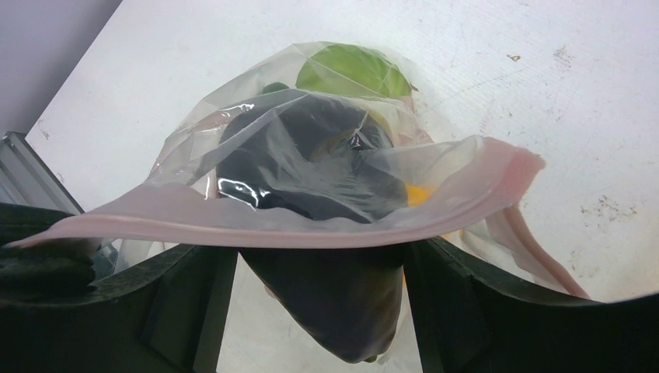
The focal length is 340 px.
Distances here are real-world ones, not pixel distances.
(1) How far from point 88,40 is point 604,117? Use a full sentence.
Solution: The estimated distance from point 88,40 to point 604,117 is 0.616m.
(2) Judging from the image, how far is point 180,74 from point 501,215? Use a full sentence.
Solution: A straight line from point 180,74 to point 501,215 would be 0.381m long.
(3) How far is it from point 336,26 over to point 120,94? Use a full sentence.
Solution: A straight line from point 336,26 to point 120,94 would be 0.287m long.
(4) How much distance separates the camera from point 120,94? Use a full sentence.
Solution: The camera's distance to point 120,94 comes out to 0.426m.
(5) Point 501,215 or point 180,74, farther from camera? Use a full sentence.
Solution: Out of point 501,215 and point 180,74, the one further from the camera is point 180,74.
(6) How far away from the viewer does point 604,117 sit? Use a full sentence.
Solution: The camera is separated from point 604,117 by 0.278m.
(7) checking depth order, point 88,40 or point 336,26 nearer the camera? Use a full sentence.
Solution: Of point 336,26 and point 88,40, the one nearer the lens is point 336,26.
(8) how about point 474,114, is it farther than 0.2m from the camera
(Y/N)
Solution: Y.
